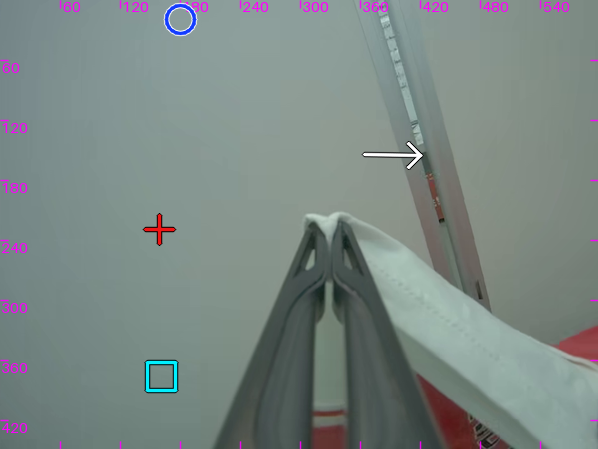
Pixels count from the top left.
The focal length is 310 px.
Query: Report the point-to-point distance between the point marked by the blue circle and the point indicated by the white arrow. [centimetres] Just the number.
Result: 43.2
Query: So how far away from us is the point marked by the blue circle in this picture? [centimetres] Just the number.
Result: 46.3
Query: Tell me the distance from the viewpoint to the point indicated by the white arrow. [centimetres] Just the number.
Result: 48.3
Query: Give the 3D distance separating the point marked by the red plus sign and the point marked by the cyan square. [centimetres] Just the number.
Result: 28.0
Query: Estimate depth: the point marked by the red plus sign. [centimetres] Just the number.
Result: 52.5
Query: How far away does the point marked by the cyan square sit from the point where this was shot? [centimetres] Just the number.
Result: 57.9
